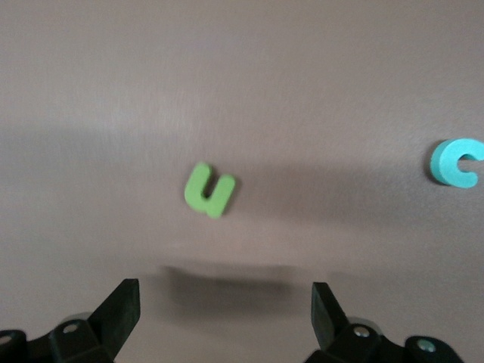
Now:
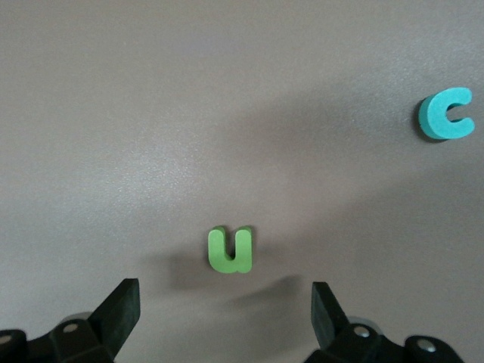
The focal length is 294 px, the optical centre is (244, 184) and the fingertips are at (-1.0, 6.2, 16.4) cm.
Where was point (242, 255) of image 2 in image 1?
[216, 199]
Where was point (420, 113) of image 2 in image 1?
[433, 154]
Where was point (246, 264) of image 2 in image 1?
[217, 208]
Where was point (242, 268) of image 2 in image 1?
[211, 210]
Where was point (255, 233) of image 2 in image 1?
[240, 187]
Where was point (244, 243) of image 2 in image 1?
[224, 190]
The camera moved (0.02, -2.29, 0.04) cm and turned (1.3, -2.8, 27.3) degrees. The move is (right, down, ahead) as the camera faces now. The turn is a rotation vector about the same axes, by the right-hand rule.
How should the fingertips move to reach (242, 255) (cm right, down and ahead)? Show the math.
Match in image 1: (216, 199)
Lens distortion: small
With the camera's turn undone = (216, 199) rotated by (-1.3, 2.8, -27.3) degrees = (241, 213)
Parallax in y = 213 - 255 = -42 px
Pixels from centre = 213 - 184 = 29 px
Depth = (focal length * move down - pixels from centre * move ahead) / parallax = (294 * (-2.29) - 29 * 0.04) / (-42) = (-673.26 - 1.16) / (-42) = -674.42 / (-42) = 16.1 cm
Right of the camera = (x - centre x) * depth / focal length = (242 - 244) * 16.1 / 294 = -0.1 cm
Down from the camera = (y - centre y) * depth / focal length = (255 - 184) * 16.1 / 294 = 3.9 cm
Offset = (right, down, depth) - fingertips = (-0.1, 3.9, 16.1) - (-1.0, 6.2, 16.4) = (0.9, -2.3, -0.3) cm
Would the fingertips close on that exact spot? no
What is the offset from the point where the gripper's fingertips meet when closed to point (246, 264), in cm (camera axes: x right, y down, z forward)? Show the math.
Match in image 1: (217, 208)
Lens distortion: small
With the camera's turn undone = (217, 208) rotated by (-1.3, 2.8, -27.3) degrees = (246, 221)
Parallax in y = 221 - 264 = -43 px
Pixels from centre = 221 - 184 = 37 px
Depth = (focal length * move down - pixels from centre * move ahead) / parallax = (294 * (-2.29) - 37 * 0.04) / (-43) = (-673.26 - 1.48) / (-43) = -674.74 / (-43) = 15.7 cm
Right of the camera = (x - centre x) * depth / focal length = (246 - 244) * 15.7 / 294 = 0.1 cm
Down from the camera = (y - centre y) * depth / focal length = (264 - 184) * 15.7 / 294 = 4.3 cm
Offset = (right, down, depth) - fingertips = (0.1, 4.3, 15.7) - (-1.0, 6.2, 16.4) = (1.1, -1.9, -0.7) cm
Would the fingertips close on that exact spot? no
